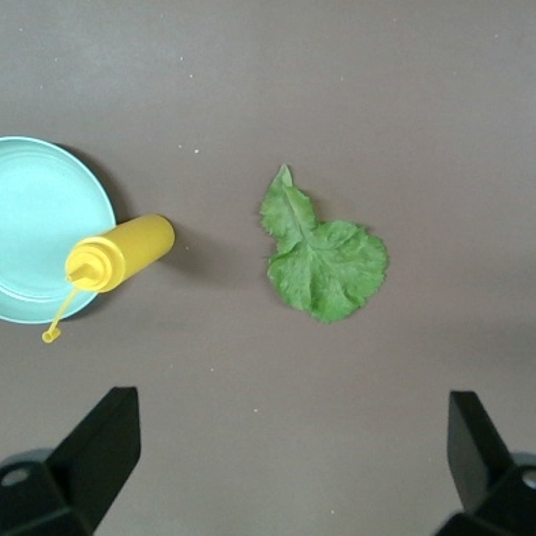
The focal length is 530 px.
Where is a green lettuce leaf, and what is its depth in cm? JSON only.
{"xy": [328, 266], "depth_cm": 55.5}
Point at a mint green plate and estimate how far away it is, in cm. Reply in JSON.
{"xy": [17, 201], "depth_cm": 56.3}
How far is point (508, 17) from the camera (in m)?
0.521
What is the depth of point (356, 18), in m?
0.527
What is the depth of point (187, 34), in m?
0.535
